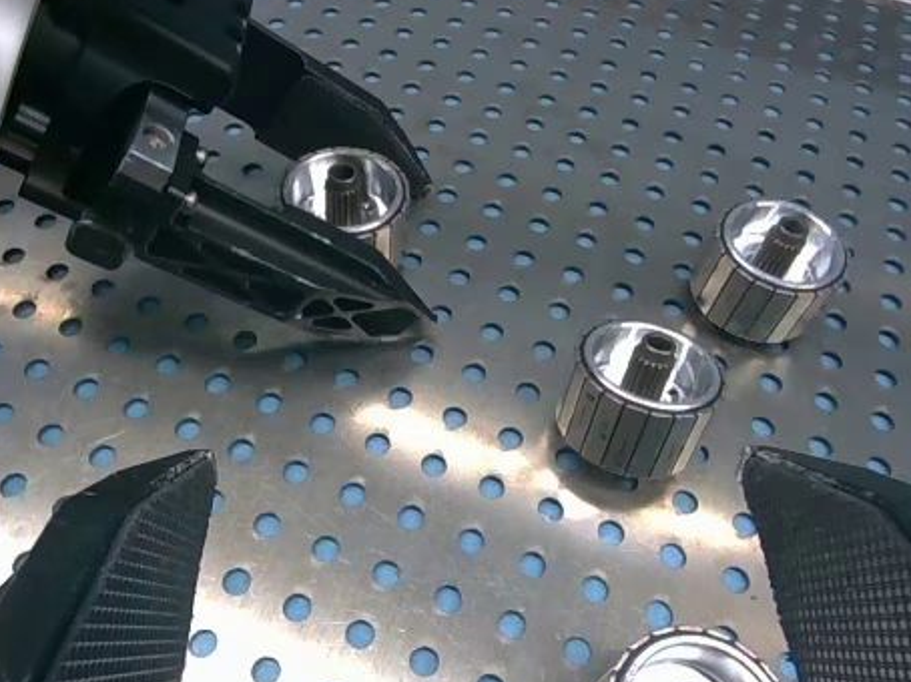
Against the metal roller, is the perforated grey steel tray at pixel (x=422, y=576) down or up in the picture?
down
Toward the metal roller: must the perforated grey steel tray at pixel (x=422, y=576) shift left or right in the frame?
right
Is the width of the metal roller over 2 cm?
Yes
